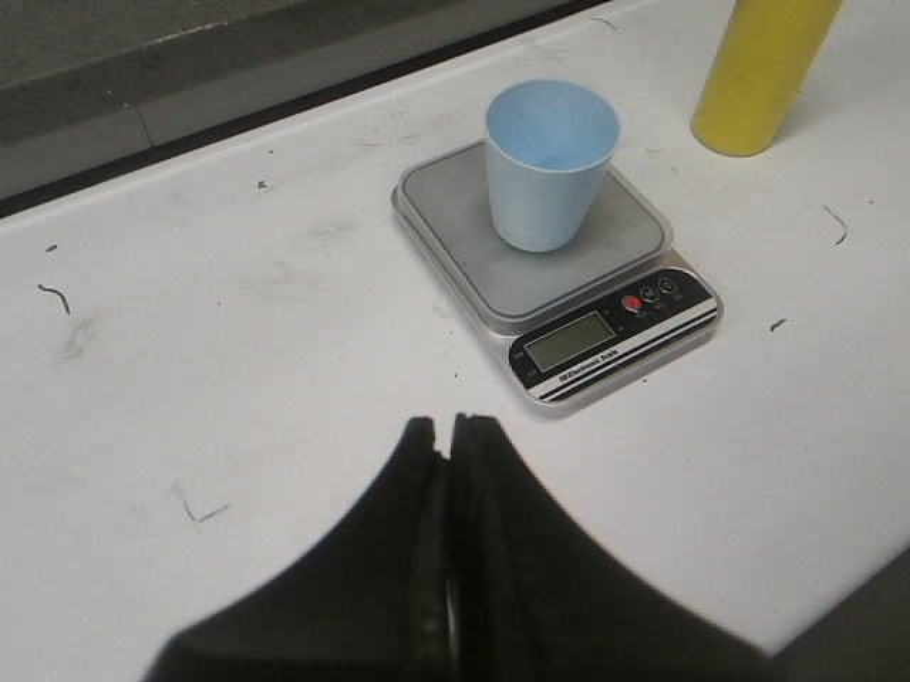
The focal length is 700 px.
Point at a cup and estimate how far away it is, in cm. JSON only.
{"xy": [550, 128], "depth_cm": 42.1}
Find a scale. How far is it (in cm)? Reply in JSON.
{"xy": [576, 320], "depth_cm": 42.9}
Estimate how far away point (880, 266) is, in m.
0.49
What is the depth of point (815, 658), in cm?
34.2
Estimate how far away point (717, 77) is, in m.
0.52
